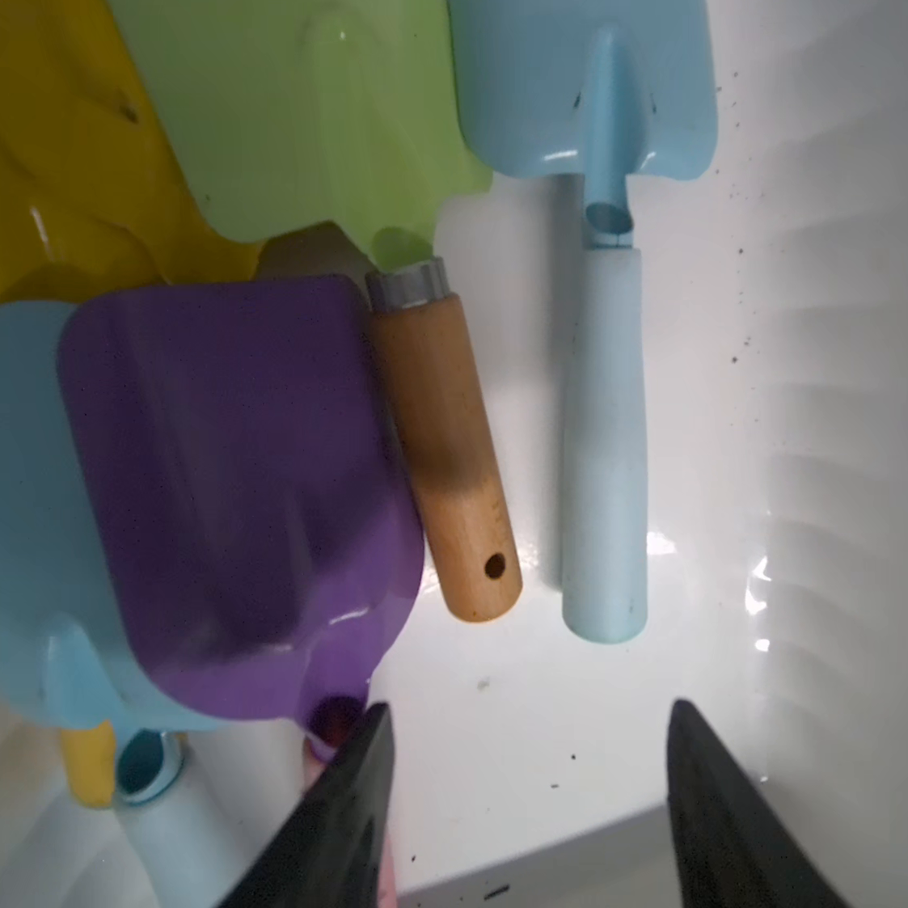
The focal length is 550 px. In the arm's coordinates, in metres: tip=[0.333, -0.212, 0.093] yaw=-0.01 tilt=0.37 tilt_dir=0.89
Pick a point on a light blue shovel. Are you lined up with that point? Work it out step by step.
Light blue shovel: pixel (600, 358)
Spot straight below the gripper: (485, 603)
Offset right in the image ≈ 0.028 m
Offset up in the image ≈ 0.057 m
Image right, in the arm's axes = (cos(yaw), sin(yaw)) = (cos(-0.01), sin(-0.01)) = (1.000, -0.010)
Image up, in the arm's axes = (-sin(yaw), cos(yaw)) = (0.010, 1.000)
Move = offset right × image right + offset up × image up = 0.028 × (1.000, -0.010) + 0.057 × (0.010, 1.000) = (0.029, 0.057) m
Target = tip + move = (0.333, -0.212) + (0.029, 0.057) = (0.362, -0.155) m
Distance to move = √(0.029² + 0.057²) = 0.064 m
Lined up (within 0.02 m)? 0.064 ≥ 0.02, so no
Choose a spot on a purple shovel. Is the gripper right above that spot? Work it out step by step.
Purple shovel: pixel (231, 485)
Spot straight below the gripper: (485, 603)
Offset right in the image ≈ -0.052 m
Offset up in the image ≈ 0.036 m
Image right, in the arm's axes = (cos(yaw), sin(yaw)) = (cos(-0.01), sin(-0.01)) = (1.000, -0.010)
Image up, in the arm's axes = (-sin(yaw), cos(yaw)) = (0.010, 1.000)
Move = offset right × image right + offset up × image up = -0.052 × (1.000, -0.010) + 0.036 × (0.010, 1.000) = (-0.052, 0.037) m
Target = tip + move = (0.333, -0.212) + (-0.052, 0.037) = (0.281, -0.175) m
Distance to move = √((-0.052)² + 0.037²) = 0.064 m
Lined up (within 0.02 m)? 0.064 ≥ 0.02, so no
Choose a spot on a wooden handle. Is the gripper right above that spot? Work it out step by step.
Wooden handle: pixel (450, 448)
Spot straight below the gripper: (485, 603)
Offset right in the image ≈ -0.008 m
Offset up in the image ≈ 0.039 m
Image right, in the arm's axes = (cos(yaw), sin(yaw)) = (cos(-0.01), sin(-0.01)) = (1.000, -0.010)
Image up, in the arm's axes = (-sin(yaw), cos(yaw)) = (0.010, 1.000)
Move = offset right × image right + offset up × image up = -0.008 × (1.000, -0.010) + 0.039 × (0.010, 1.000) = (-0.008, 0.039) m
Target = tip + move = (0.333, -0.212) + (-0.008, 0.039) = (0.325, -0.173) m
Distance to move = √((-0.008)² + 0.039²) = 0.040 m
Lined up (within 0.02 m)? 0.040 ≥ 0.02, so no
